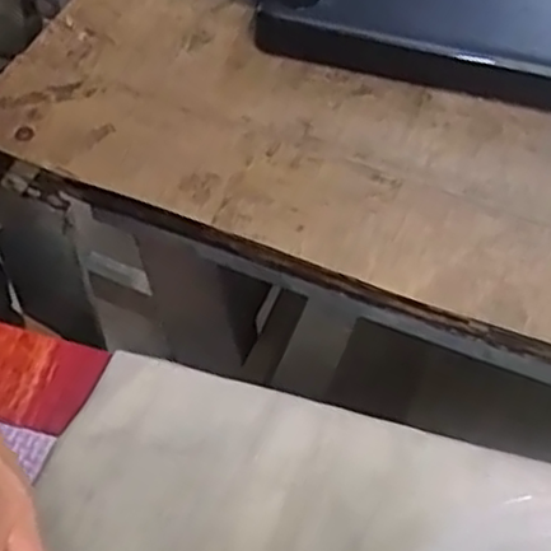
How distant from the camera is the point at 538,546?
288 mm

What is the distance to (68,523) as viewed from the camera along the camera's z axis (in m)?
0.28

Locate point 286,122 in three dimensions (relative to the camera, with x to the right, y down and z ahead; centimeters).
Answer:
(0.5, -6.7, 35.7)

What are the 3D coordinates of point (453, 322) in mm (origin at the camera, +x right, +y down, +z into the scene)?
(68, 18, 313)

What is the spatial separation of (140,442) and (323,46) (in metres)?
0.19

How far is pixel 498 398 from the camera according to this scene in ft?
1.25

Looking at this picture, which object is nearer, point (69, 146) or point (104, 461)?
point (104, 461)

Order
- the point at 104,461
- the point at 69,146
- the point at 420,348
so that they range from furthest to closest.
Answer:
the point at 420,348 > the point at 69,146 > the point at 104,461

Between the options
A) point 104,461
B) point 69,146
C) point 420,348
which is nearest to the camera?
point 104,461

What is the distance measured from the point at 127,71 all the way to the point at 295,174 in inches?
3.72

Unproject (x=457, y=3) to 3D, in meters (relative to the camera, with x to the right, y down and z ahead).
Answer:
(0.083, -0.125, 0.366)

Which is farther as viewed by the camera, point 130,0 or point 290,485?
point 130,0

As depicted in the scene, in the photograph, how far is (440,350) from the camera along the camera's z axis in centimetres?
37.5

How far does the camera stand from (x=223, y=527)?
289 millimetres

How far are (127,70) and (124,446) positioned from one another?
168 millimetres

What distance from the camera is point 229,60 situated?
1.233 ft

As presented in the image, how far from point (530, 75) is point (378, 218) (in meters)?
0.10

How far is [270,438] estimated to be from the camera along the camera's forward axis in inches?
12.30

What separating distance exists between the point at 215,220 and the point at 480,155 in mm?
119

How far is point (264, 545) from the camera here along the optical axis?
0.29m

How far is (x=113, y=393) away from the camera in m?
0.32

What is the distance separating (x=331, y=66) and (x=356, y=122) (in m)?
0.04

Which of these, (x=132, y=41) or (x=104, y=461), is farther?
(x=132, y=41)
